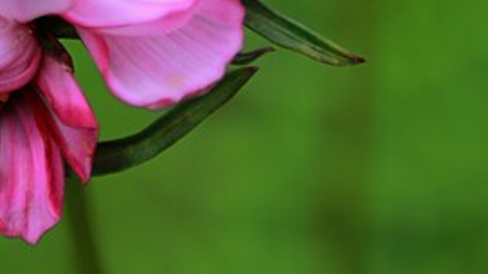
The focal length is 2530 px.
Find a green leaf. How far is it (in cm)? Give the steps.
Position in the image: (168, 127)
Opposite edges: (92, 173), (256, 71)
Size in the image = sqrt((256 - 92)^2 + (173 - 71)^2) = 193 px
Actual size: about 1.8 cm
Distance from the camera = focal length * actual size / size in the image = 2530 * 1.8 / 193 = 23.6 cm
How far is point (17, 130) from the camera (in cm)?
23.4
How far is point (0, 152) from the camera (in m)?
0.233
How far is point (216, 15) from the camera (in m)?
0.223
